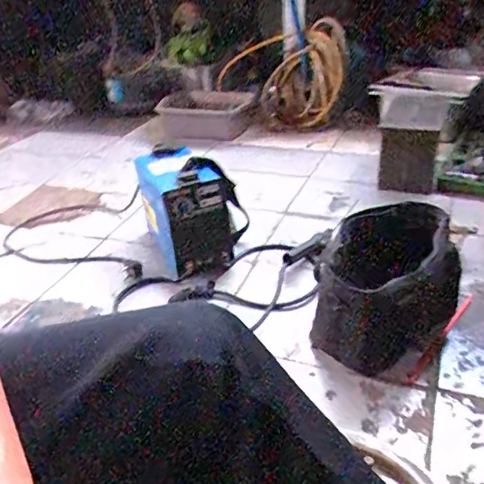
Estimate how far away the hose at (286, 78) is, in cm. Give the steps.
Opposite edges: (219, 74), (345, 74)
Actual size ≈ 43.2 cm
Size in the image = 345 - 219 = 126 px
Focal length ≈ 520 px
Distance = focal length · actual size / size in the image = 520 · 43.2 / 126 = 178.3 cm
